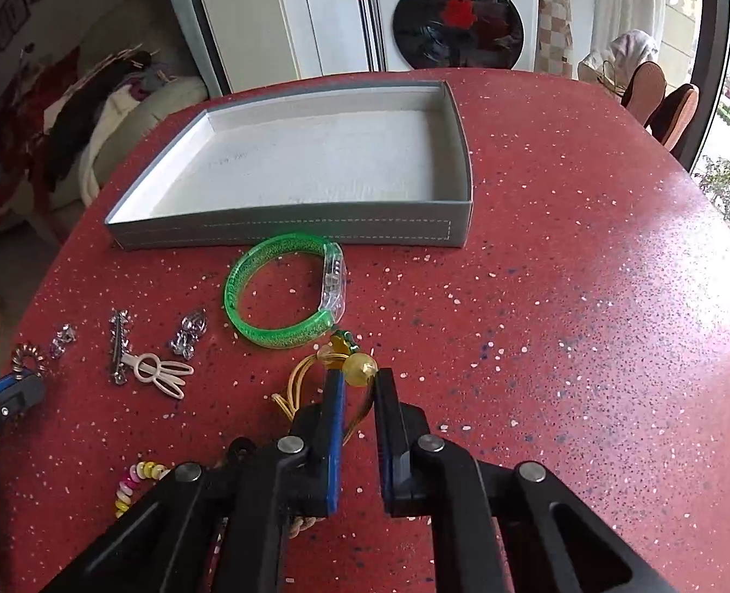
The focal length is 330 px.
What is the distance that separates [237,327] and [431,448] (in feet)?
0.44

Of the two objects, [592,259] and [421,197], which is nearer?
[592,259]

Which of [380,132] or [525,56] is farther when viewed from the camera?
[525,56]

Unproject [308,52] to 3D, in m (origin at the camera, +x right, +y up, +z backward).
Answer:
(-0.201, 0.893, -0.973)

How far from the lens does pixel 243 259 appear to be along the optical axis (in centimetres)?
19.6

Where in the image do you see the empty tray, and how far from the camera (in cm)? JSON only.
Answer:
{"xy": [311, 156], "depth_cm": 27.6}

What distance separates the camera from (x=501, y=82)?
36.5 cm

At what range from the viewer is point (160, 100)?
0.76 m

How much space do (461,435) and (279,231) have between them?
0.16m

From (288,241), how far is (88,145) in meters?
1.08

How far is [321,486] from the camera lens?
2.49 inches

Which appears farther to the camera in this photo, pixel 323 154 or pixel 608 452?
pixel 323 154

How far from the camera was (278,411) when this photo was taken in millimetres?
154

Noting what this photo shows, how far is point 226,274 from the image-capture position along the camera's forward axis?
0.21m

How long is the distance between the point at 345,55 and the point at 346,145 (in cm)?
115.5

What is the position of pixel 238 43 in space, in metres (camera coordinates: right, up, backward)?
(-0.399, 0.818, -0.789)

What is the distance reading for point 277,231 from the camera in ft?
0.68

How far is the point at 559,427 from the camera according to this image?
131 millimetres

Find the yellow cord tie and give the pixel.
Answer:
(312, 382)
